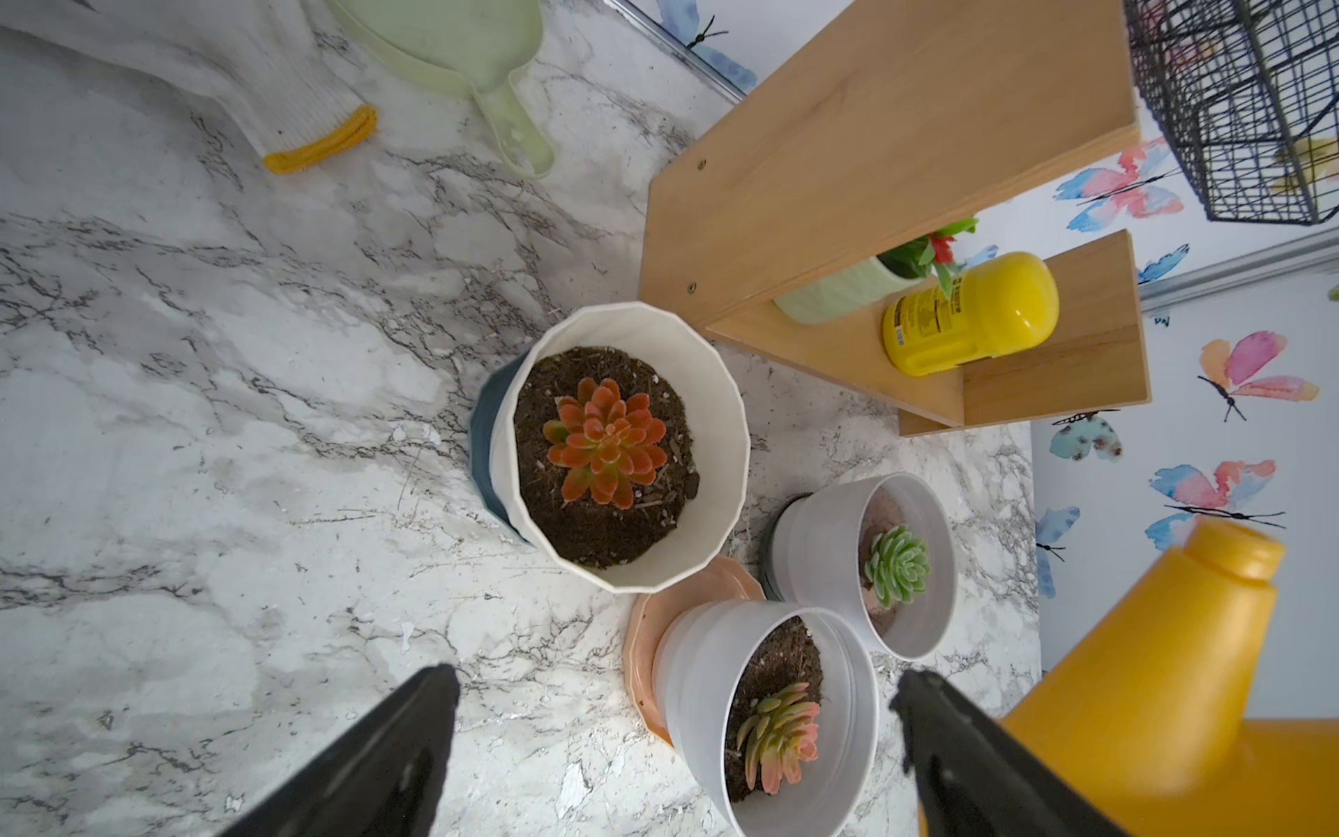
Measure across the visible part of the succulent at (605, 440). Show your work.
Real size ≈ 6.3 cm
Edges: (597, 502), (613, 381)
Size in the image = √((613 - 597)² + (502 - 381)²) = 122 px
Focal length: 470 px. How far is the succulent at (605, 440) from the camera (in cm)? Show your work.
Distance = focal length × real size / size in the image = 470 × 6.3 / 122 = 24.3 cm
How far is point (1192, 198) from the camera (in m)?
0.58
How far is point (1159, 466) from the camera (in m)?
0.69
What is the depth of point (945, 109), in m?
0.21
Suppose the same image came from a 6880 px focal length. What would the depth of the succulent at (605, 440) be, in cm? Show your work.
Distance = focal length × real size / size in the image = 6880 × 6.3 / 122 = 355.3 cm
